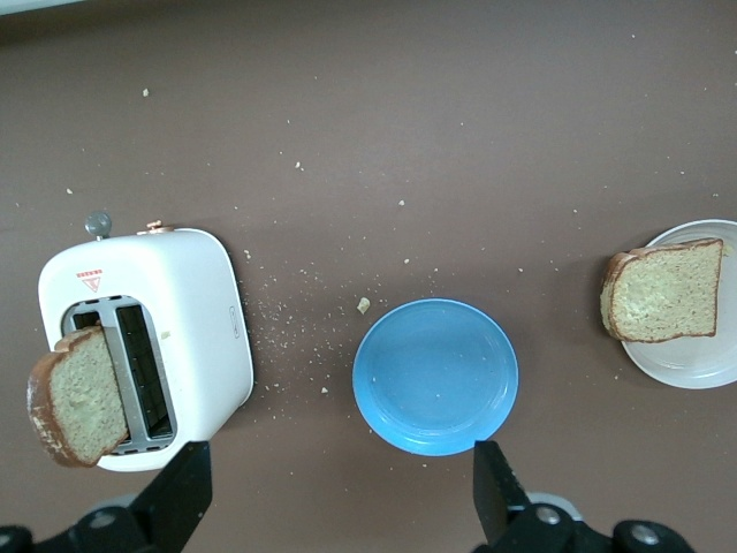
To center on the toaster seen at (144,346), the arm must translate left.
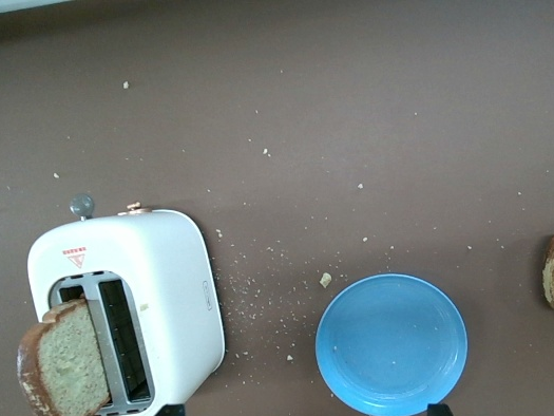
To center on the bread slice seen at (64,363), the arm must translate left.
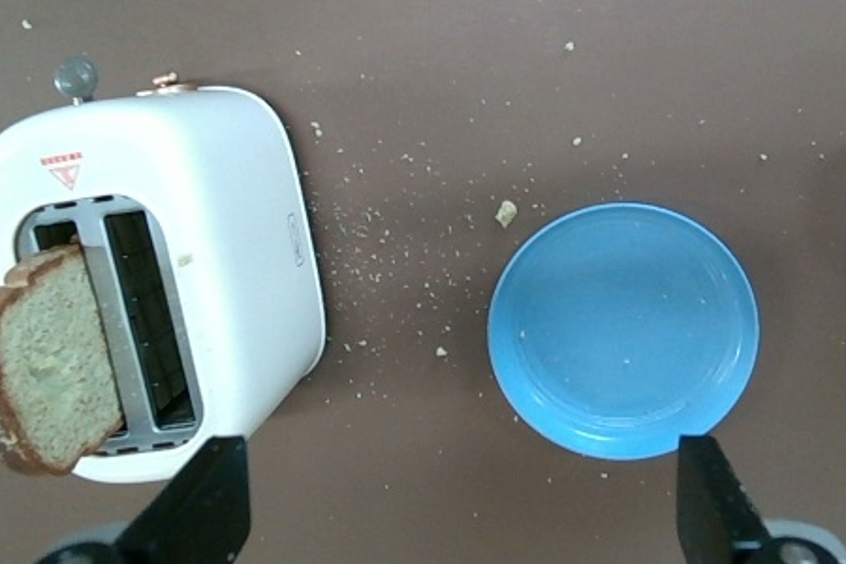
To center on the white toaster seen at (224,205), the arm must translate left.
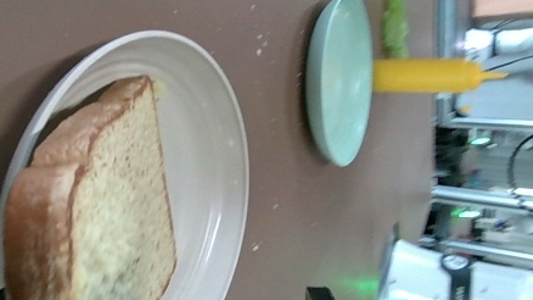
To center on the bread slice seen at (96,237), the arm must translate left.
